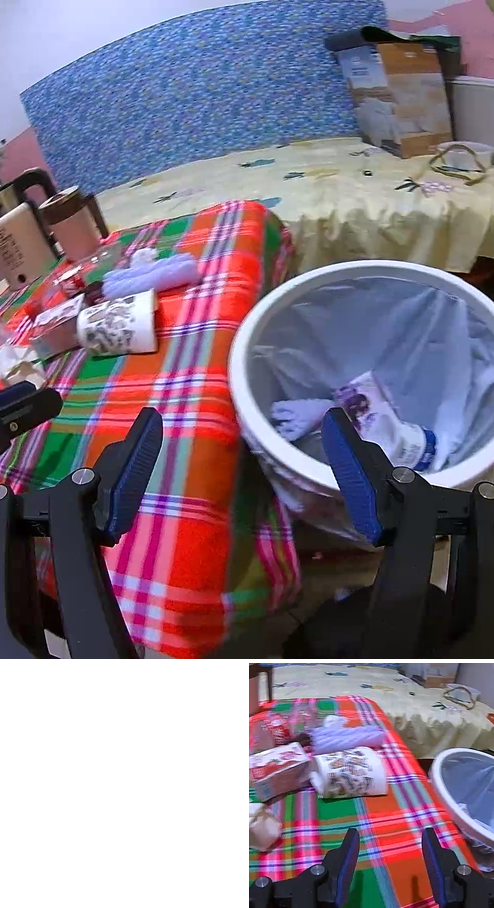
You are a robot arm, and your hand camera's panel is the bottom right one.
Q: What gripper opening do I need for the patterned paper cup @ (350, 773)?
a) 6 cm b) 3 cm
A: a)
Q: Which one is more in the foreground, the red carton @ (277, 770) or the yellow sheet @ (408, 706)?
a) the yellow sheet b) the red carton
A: b)
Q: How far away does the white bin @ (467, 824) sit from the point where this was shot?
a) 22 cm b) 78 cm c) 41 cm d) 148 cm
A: a)
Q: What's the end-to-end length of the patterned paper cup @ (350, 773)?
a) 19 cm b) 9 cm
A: b)
